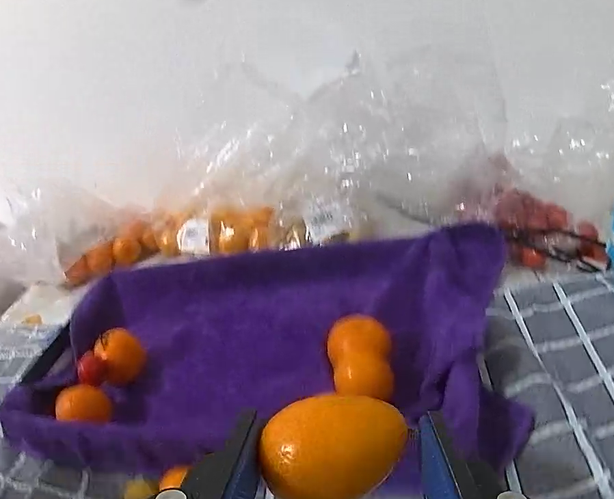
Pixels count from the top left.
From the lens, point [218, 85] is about 421 mm away.
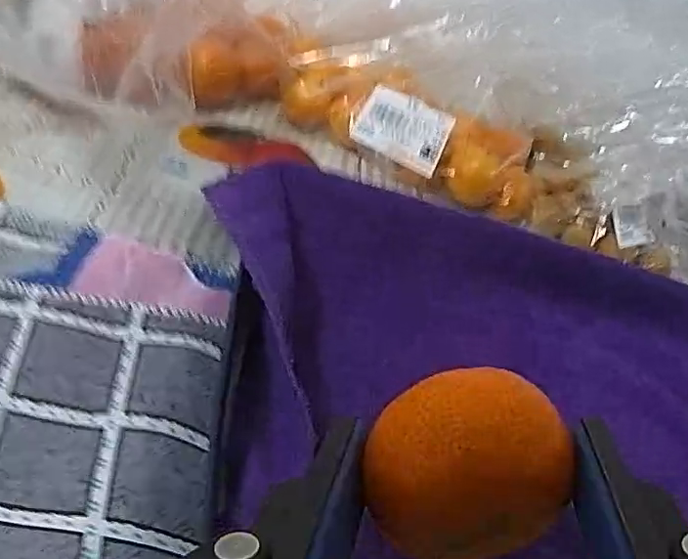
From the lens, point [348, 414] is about 214 mm away.
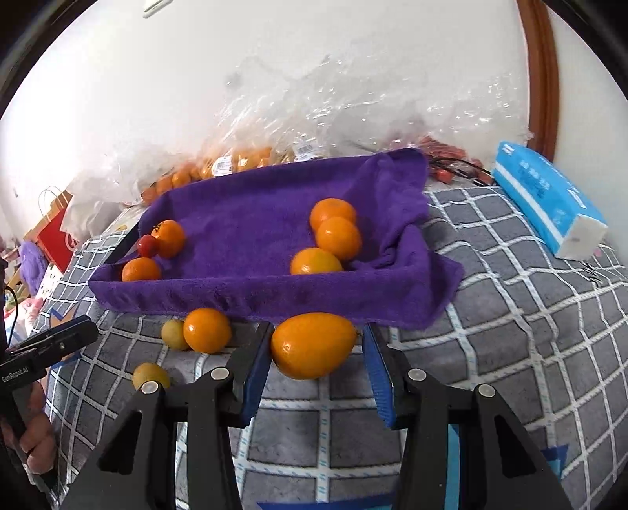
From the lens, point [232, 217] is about 276 mm away.
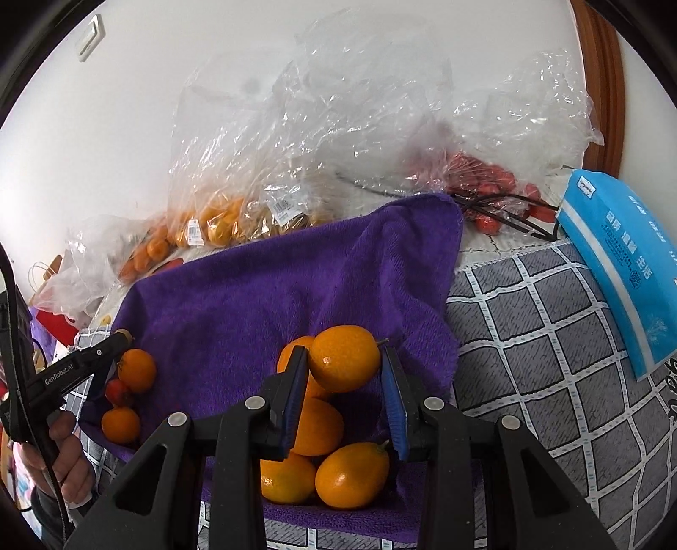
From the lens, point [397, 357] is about 109 mm away.
